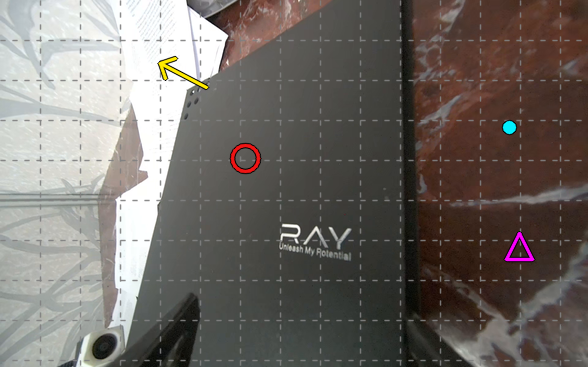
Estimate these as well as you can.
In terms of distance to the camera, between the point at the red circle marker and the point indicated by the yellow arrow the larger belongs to the point indicated by the yellow arrow.
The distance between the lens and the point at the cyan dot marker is 9.3 centimetres.
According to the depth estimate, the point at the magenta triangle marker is 9.0 centimetres from the camera.
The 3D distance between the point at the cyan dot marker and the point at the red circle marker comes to 14.7 centimetres.
